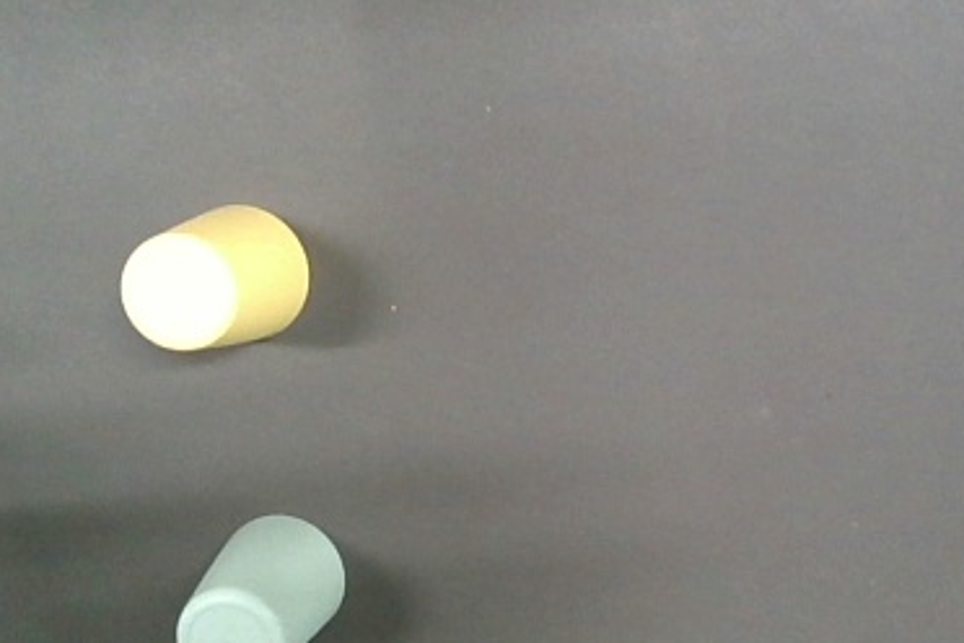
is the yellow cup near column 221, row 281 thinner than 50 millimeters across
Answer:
nope
